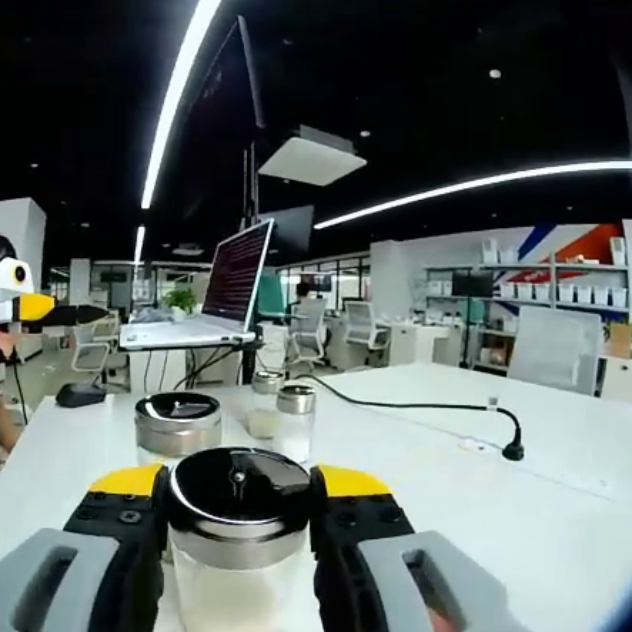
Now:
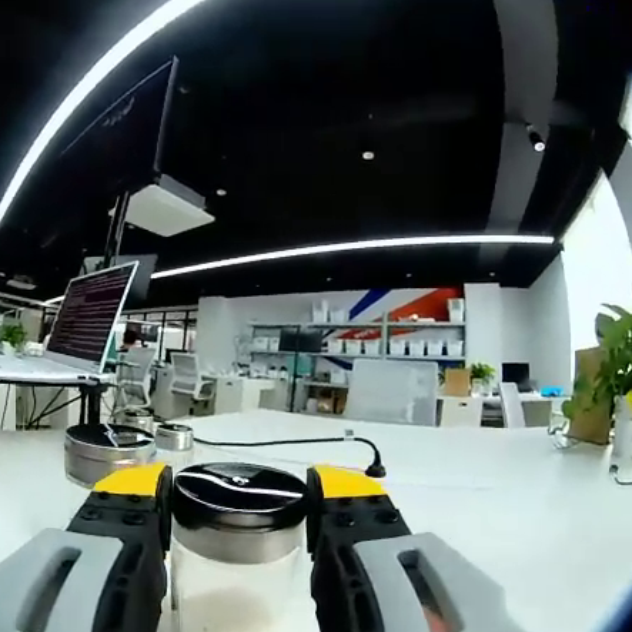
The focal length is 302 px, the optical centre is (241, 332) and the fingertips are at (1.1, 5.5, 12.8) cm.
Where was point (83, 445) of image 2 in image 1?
[147, 418]
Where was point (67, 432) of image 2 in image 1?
[149, 402]
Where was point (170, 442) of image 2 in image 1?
[291, 406]
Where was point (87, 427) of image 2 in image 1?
[166, 397]
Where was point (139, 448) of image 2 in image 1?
[198, 419]
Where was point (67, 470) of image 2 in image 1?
[138, 441]
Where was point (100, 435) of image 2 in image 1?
[172, 406]
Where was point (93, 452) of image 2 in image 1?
[154, 424]
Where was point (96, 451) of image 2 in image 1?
[156, 423]
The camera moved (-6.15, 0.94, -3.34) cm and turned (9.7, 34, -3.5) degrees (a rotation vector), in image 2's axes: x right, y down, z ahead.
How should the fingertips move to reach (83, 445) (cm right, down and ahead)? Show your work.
In image 1: (147, 418)
Lens distortion: significant, but it mostly cancels in the depth
With the camera's turn undone = (147, 418) rotated by (-9.7, -34, 3.5) degrees = (-177, 530)
Disparity in x = -177 − 83 = -260 px
Pixels from centre = -177 − 241 = -418 px
Depth = (focal length × move right − pixels from centre × move ahead) / disparity = (302 × (-6.15) − (-418) × (-3.34)) / (-260) = (-1857.3 − 1396.12) / (-260) = -3253.42 / (-260) = 12.5 cm
Right of the camera ≈ -7.7 cm
Down from the camera ≈ 5.5 cm
From the fingertips = (right, down, depth) − fingertips = (-7.7, 5.5, 12.5) − (1.1, 5.5, 12.8) = (-8.8, 0.0, -0.3) cm
Between the fingers? no
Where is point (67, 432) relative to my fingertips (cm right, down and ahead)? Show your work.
In image 1: (149, 402)
Lens distortion: significant, but it mostly cancels in the depth
With the camera's turn undone = (149, 402) rotated by (-9.7, -34, 3.5) degrees = (-165, 500)
Disparity in x = -165 − 67 = -232 px
Pixels from centre = -165 − 241 = -406 px
Depth = (focal length × move right − pixels from centre × move ahead) / disparity = (302 × (-6.15) − (-406) × (-3.34)) / (-232) = (-1857.3 − 1356.04) / (-232) = -3213.34 / (-232) = 13.9 cm
Right of the camera ≈ -9.5 cm
Down from the camera ≈ 5.5 cm
From the fingertips = (right, down, depth) − fingertips = (-9.5, 5.5, 13.9) − (1.1, 5.5, 12.8) = (-10.6, 0.0, 1.1) cm
Between the fingers? no
